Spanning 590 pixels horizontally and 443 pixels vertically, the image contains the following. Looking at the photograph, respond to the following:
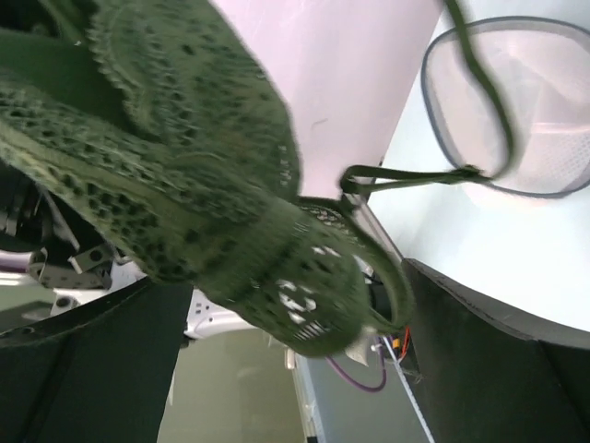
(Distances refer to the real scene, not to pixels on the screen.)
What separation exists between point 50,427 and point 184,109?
0.067 meters

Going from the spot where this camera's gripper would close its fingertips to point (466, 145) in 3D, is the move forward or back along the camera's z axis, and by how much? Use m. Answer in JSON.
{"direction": "forward", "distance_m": 0.208}

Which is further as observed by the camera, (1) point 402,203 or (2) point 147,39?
(1) point 402,203

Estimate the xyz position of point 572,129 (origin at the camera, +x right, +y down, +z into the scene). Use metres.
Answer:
(0.242, -0.078, 0.304)

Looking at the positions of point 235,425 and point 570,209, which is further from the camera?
point 235,425

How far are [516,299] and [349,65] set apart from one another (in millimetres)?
471

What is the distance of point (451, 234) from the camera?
477 millimetres

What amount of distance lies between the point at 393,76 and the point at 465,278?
40.7cm

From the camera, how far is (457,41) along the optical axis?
0.360m

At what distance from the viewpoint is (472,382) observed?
8.7 cm

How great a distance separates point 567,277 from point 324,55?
0.497m

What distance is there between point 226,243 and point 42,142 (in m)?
0.037

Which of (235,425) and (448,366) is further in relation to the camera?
(235,425)

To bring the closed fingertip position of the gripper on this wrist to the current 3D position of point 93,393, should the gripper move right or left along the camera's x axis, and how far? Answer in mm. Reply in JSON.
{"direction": "left", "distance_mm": 43}

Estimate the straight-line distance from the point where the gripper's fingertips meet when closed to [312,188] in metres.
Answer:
0.628

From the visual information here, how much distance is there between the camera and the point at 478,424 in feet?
0.275

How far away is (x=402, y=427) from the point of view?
0.517 m

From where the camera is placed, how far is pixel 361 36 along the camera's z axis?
618 mm

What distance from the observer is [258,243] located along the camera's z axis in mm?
72

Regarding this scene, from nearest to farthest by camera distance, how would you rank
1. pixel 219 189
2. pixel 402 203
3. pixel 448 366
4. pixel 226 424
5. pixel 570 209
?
pixel 219 189
pixel 448 366
pixel 570 209
pixel 402 203
pixel 226 424

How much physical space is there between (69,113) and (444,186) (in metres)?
0.504

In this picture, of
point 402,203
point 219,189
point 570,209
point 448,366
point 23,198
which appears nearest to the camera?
point 219,189

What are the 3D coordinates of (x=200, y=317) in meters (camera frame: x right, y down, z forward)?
(-0.131, 0.137, 0.504)

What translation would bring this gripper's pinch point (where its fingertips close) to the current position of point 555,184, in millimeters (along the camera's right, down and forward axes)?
(238, -49, 168)

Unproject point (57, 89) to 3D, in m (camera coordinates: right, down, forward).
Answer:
(-0.043, -0.024, 0.065)

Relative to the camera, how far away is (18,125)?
0.208 feet

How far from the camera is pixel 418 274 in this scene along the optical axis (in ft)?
0.418
